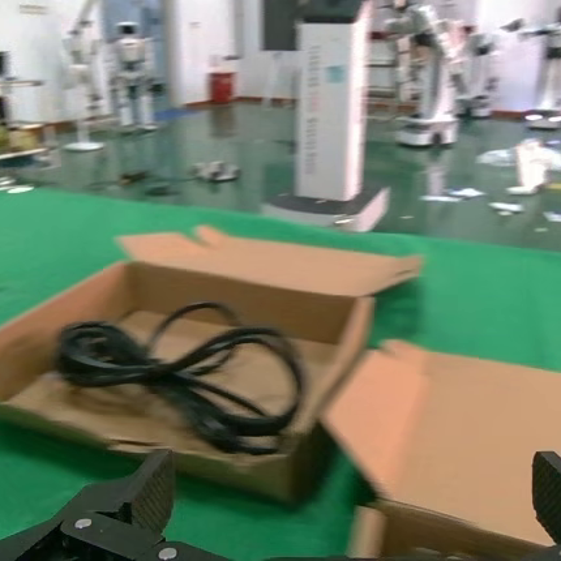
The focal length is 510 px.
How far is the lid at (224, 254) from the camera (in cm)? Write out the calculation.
Actual size ≈ 30.8 cm
Endpoints: (119, 240), (407, 280)
Size in the image = √((407 − 119)² + (280 − 240)²) = 291 px
Distance = focal length × actual size ÷ size in the image = 510 × 30.8 ÷ 291 = 54.0 cm
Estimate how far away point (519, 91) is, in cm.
630.0
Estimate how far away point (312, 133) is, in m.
2.525
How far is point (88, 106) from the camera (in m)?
5.660
